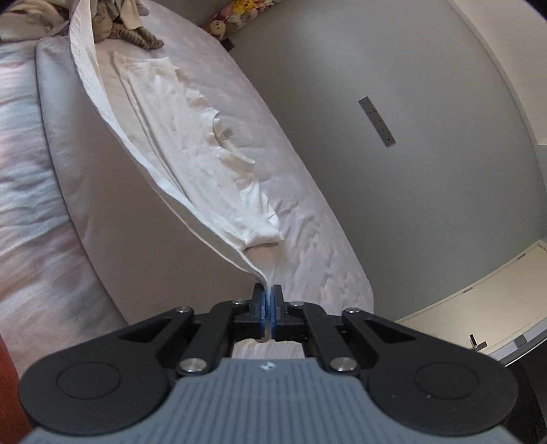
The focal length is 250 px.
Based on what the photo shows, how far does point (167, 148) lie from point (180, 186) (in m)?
0.076

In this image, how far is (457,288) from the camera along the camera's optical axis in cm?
149.2

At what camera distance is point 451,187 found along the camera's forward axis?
1.366 metres

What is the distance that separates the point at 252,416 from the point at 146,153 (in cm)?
38.8

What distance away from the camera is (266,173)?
0.705m

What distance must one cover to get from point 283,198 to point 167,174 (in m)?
0.407

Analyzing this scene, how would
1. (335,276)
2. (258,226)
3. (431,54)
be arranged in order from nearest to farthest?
(258,226)
(335,276)
(431,54)

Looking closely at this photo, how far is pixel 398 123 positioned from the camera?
138.1 cm

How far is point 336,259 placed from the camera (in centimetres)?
88.1

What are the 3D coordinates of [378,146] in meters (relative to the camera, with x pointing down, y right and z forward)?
(-0.538, 0.676, 1.461)

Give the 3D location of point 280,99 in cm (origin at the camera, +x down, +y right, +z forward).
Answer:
(-88.7, 5.9, 156.5)

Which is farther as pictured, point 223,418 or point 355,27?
point 355,27

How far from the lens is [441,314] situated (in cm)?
147.7

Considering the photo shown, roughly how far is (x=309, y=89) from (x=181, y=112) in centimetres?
129.6

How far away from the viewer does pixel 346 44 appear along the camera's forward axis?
131.9 centimetres

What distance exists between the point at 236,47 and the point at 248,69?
0.227 metres

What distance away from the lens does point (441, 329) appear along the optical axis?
1.388m

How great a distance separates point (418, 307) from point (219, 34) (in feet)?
8.045

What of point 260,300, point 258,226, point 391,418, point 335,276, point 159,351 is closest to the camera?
point 391,418

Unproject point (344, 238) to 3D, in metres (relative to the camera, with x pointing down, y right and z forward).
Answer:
(0.034, 0.333, 1.143)

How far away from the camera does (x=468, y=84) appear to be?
1133 millimetres

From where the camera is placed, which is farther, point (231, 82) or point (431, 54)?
point (431, 54)

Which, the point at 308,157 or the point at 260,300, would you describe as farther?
the point at 308,157
